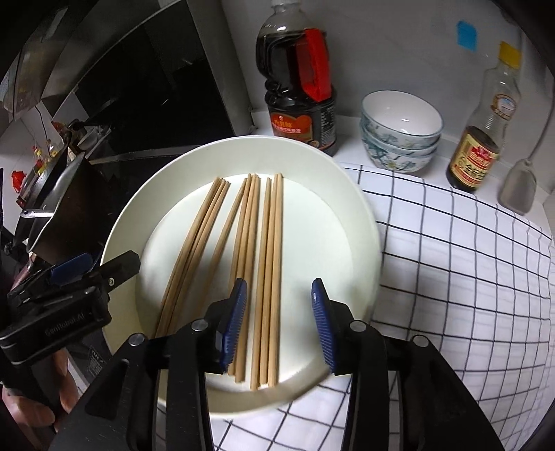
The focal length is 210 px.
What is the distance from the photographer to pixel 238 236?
9.24 inches

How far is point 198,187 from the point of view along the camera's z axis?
28.8 centimetres

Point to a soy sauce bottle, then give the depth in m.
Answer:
[298,80], 0.211 m

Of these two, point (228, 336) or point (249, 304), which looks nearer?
point (228, 336)

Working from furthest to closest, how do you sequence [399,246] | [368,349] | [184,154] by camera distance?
[184,154] > [399,246] > [368,349]

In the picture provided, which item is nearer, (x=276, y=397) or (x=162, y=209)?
(x=276, y=397)

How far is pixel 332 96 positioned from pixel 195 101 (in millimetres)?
220

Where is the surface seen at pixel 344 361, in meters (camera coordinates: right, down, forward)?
(0.024, 0.044, 0.064)

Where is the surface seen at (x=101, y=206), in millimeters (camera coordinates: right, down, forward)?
(-271, -47, 242)

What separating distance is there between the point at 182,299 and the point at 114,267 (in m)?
0.11

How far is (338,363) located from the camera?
64 millimetres

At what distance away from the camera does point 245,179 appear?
276mm

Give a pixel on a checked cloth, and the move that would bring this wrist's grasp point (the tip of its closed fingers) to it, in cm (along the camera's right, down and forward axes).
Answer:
[451, 278], offset (20.7, 1.3, 6.2)

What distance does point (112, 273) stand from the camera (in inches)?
4.28

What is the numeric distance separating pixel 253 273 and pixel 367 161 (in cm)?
24.2

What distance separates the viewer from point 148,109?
1.030 ft

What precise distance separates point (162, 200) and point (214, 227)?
93mm

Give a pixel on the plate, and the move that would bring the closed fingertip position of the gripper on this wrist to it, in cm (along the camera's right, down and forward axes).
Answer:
[354,222], offset (6.9, -5.0, 6.1)

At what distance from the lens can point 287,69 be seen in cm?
19.9

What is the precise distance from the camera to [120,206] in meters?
0.32

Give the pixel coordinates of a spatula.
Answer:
[520, 187]

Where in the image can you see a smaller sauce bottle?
(482, 139)
